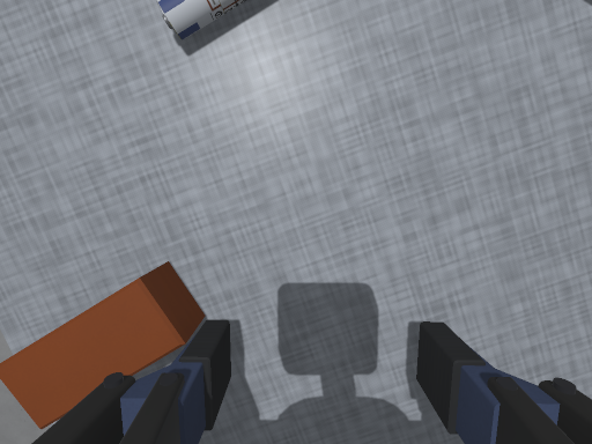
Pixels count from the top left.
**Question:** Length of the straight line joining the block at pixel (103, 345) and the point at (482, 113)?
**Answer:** About 17.5 cm apart.

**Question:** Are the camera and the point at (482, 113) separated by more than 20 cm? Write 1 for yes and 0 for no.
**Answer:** 0

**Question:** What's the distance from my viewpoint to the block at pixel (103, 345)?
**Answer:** That's 10.1 cm.

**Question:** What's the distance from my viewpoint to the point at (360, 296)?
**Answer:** Around 12.7 cm.

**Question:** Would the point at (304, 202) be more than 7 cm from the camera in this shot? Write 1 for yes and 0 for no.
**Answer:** 1

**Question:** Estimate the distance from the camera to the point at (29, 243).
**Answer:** Its depth is about 12.2 cm.

